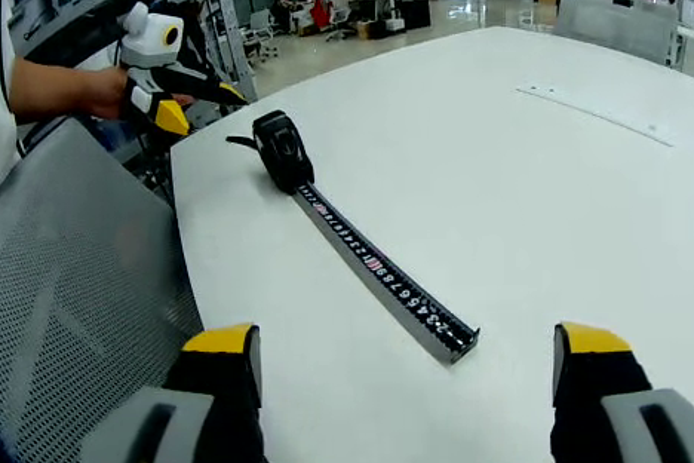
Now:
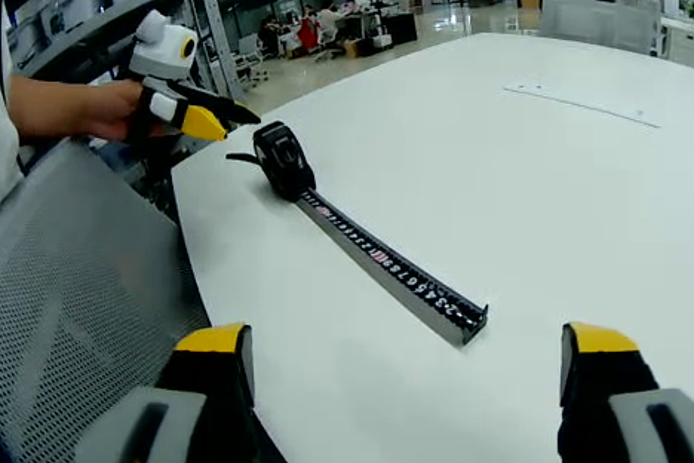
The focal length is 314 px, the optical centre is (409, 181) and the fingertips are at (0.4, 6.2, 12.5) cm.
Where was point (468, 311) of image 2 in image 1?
[459, 331]
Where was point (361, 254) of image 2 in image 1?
[355, 259]
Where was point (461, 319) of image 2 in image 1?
[451, 339]
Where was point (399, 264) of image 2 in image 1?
[393, 274]
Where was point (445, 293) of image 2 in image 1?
[437, 310]
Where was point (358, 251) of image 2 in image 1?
[352, 256]
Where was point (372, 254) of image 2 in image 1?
[366, 261]
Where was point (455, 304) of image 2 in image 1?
[447, 323]
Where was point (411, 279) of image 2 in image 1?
[404, 292]
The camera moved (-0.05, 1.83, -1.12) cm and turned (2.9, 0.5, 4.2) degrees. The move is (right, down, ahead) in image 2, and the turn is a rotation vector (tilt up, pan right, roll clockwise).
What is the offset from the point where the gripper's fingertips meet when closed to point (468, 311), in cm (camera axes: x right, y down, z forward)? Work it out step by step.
In image 1: (459, 331)
Lens distortion: too large to triangulate
Depth ≈ 19.4 cm
Right of the camera ≈ 3.9 cm
Down from the camera ≈ 8.7 cm
Offset = (right, down, depth) − fingertips = (3.9, 8.7, 19.4) − (0.4, 6.2, 12.5) = (3.5, 2.5, 6.9) cm
Between the fingers? no
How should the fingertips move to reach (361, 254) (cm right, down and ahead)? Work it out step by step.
In image 1: (355, 259)
Lens distortion: small
Corrected for the turn = (355, 259) rotated by (-2.9, -0.5, -4.2) degrees = (358, 280)
Parallax in y = 280 − 254 = 26 px
Pixels from centre = 280 − 181 = 99 px
Depth = (focal length × move down − pixels from centre × move ahead) ÷ parallax = (314 × 1.83 − 99 × (-1.12)) ÷ 26 = (574.62 − (-110.88)) ÷ 26 = 685.5 ÷ 26 = 26.4 cm
Right of the camera ≈ -4.2 cm
Down from the camera ≈ 6.3 cm
Offset = (right, down, depth) − fingertips = (-4.2, 6.3, 26.4) − (0.4, 6.2, 12.5) = (-4.6, 0.1, 13.9) cm
Between the fingers? no
